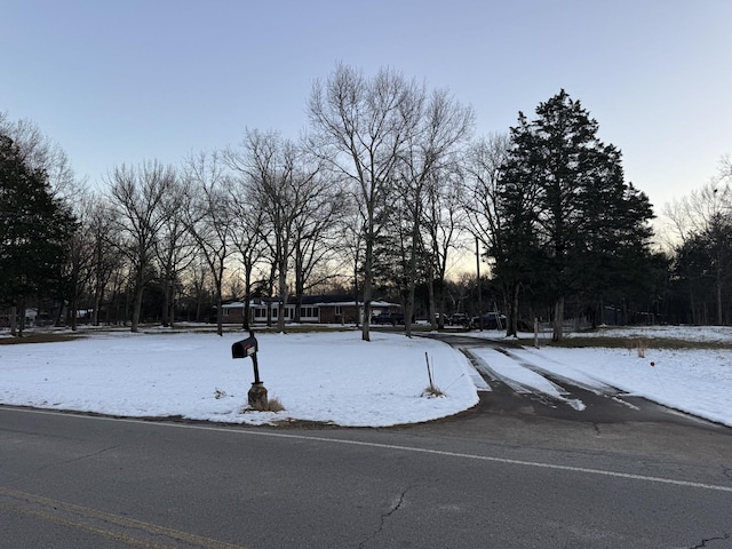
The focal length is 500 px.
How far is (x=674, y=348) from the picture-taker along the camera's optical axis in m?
23.7

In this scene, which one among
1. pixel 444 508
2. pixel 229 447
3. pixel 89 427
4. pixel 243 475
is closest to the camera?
pixel 444 508

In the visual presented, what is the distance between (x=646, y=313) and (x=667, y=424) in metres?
71.4

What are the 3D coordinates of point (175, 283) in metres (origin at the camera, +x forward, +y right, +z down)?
(64.19, -24.28, 1.09)

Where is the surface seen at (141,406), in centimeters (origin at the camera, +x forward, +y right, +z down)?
(1040, -464, 273)

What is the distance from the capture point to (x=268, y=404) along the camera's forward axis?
9609 millimetres

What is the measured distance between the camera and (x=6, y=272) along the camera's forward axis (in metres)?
31.0

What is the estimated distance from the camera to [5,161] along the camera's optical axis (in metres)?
31.3

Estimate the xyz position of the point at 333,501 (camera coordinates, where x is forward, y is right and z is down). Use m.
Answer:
(4.72, -0.31, 2.13)

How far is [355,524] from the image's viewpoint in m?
4.17

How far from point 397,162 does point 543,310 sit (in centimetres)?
5295

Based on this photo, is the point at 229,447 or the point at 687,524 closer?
the point at 687,524

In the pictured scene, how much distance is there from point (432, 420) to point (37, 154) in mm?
39204

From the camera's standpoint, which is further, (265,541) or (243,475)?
(243,475)

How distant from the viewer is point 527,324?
51.9 meters

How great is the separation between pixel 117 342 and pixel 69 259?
2524 cm

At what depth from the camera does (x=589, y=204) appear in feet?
90.3

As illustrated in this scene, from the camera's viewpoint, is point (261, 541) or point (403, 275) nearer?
point (261, 541)

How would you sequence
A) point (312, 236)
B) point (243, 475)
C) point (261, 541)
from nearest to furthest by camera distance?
point (261, 541)
point (243, 475)
point (312, 236)

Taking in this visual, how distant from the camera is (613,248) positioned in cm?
2783

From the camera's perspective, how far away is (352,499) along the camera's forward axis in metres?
4.80

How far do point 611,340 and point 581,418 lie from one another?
74.8 ft

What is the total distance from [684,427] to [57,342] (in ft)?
109
